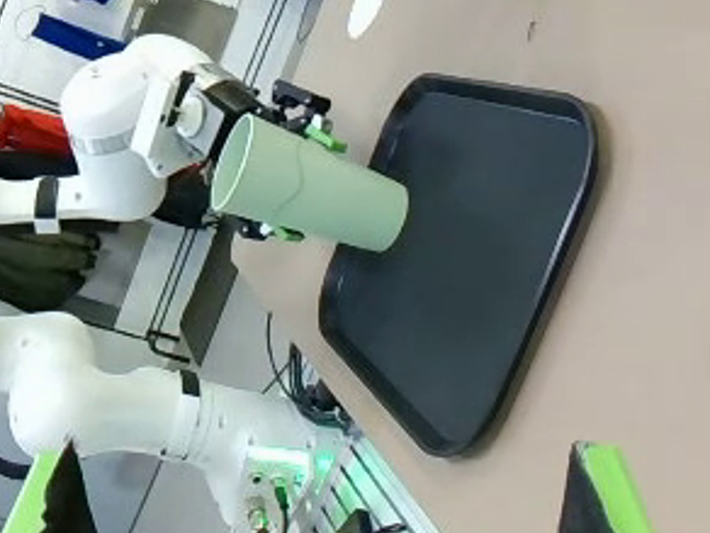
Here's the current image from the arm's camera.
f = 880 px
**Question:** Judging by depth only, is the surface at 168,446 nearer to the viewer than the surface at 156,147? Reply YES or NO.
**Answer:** NO

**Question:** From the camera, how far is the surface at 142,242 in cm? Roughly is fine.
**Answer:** about 444 cm

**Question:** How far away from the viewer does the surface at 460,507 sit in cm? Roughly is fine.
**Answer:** about 57 cm

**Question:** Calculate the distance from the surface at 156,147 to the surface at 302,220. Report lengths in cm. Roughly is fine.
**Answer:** about 19 cm

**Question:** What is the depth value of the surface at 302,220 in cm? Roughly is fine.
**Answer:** about 75 cm

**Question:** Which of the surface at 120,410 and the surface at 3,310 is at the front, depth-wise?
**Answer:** the surface at 120,410

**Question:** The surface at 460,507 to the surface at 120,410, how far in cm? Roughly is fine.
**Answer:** about 55 cm

